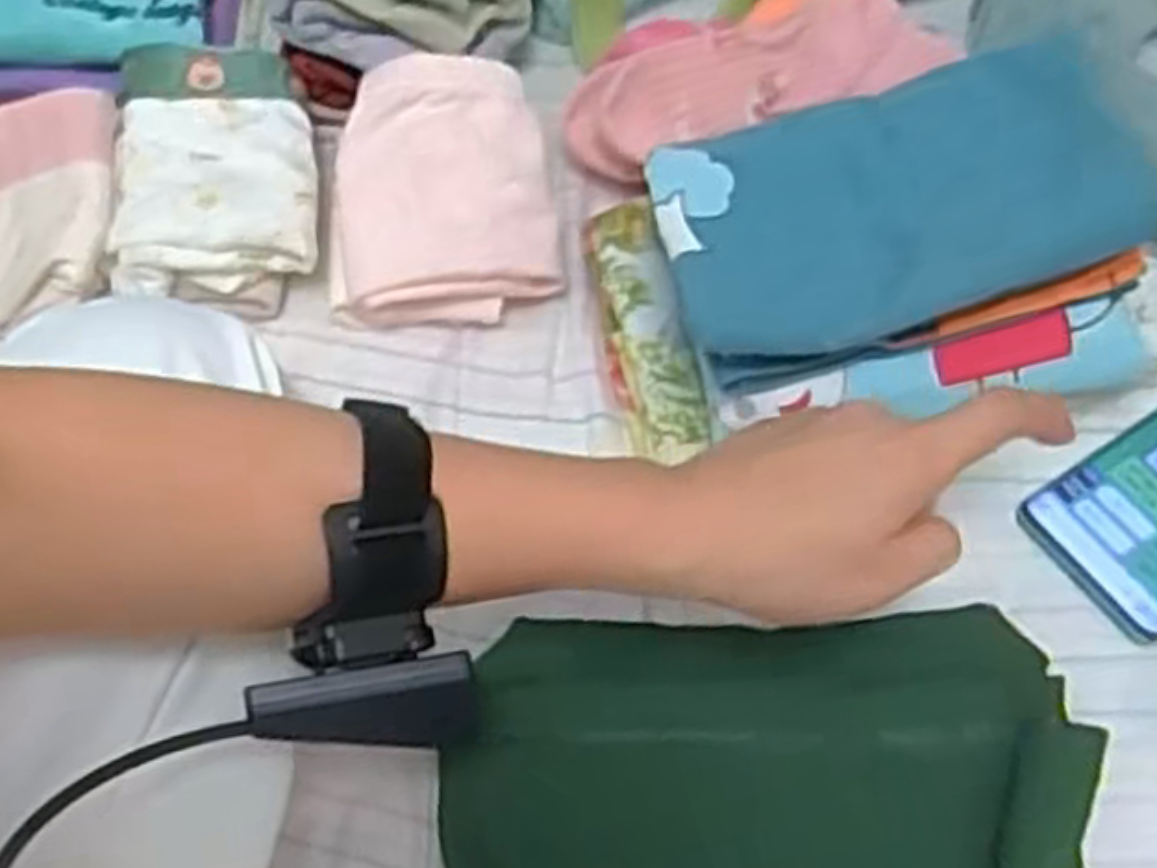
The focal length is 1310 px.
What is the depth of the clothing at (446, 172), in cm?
56.4
